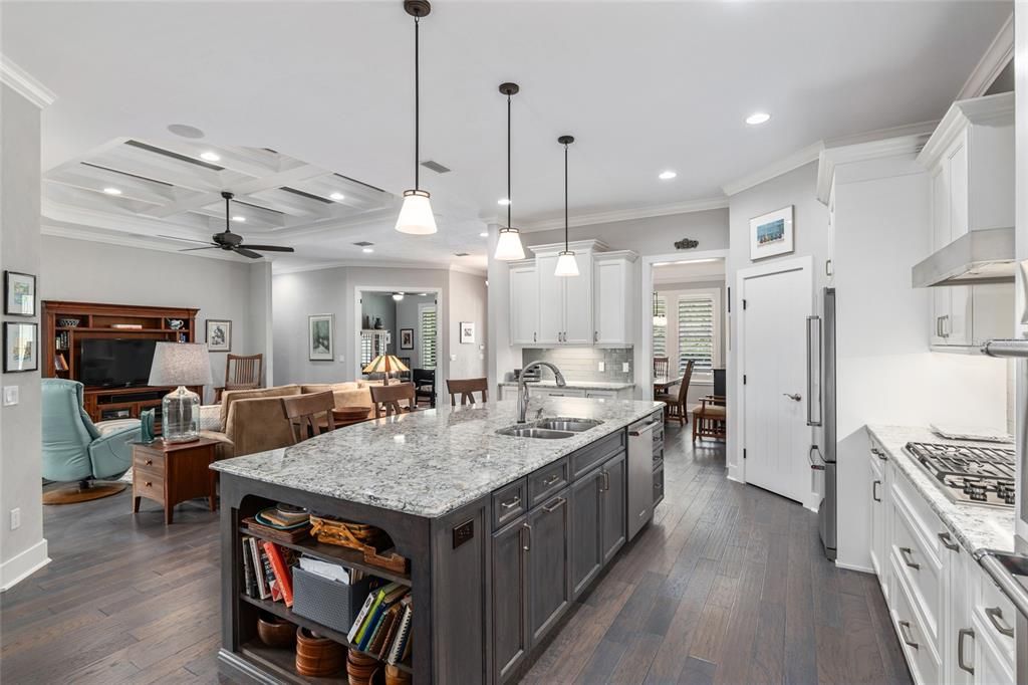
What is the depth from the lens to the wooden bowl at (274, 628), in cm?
202.9
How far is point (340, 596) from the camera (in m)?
1.807
